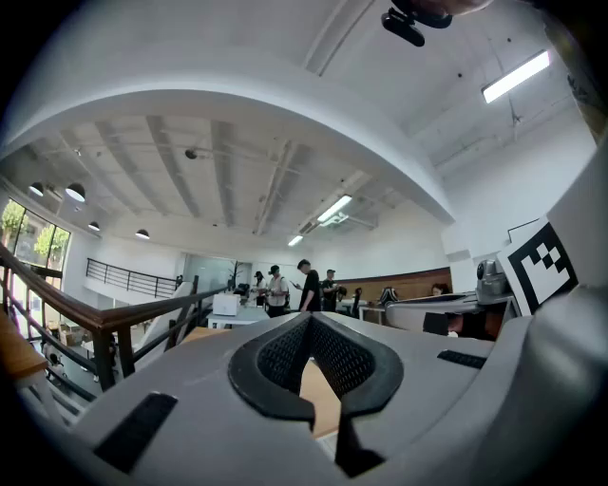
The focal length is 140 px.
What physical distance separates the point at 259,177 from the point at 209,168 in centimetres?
129.6

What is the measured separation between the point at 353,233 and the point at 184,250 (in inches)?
259.50

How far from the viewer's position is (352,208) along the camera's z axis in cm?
368.4

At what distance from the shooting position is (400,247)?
3.060 meters

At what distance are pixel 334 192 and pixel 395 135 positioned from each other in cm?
197.7

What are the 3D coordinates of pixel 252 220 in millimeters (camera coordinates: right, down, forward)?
(-2117, -844, 5311)

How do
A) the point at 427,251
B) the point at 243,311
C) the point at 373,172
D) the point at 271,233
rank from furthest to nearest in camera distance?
1. the point at 271,233
2. the point at 427,251
3. the point at 243,311
4. the point at 373,172

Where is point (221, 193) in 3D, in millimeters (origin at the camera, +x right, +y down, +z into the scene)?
(-2354, -1367, 3518)

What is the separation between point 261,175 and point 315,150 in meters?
1.434

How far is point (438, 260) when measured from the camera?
2.243 meters

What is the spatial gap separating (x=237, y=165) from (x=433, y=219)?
4.413 metres

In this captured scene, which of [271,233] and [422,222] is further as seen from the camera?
[271,233]

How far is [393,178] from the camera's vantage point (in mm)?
1189

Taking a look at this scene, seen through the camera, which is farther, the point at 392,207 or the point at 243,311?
the point at 392,207

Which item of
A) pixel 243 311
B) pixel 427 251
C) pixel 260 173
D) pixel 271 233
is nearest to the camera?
pixel 243 311

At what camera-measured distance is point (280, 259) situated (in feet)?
21.042

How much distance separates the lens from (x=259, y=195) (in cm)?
381.5

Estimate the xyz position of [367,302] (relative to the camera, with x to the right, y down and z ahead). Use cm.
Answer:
(164.1, 164.1, 359.5)

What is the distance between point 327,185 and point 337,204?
0.625 m

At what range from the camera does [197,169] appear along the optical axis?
9.330 ft

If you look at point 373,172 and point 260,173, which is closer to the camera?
point 373,172

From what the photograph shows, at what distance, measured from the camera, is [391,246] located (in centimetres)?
326.7

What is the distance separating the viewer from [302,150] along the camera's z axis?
2365 millimetres
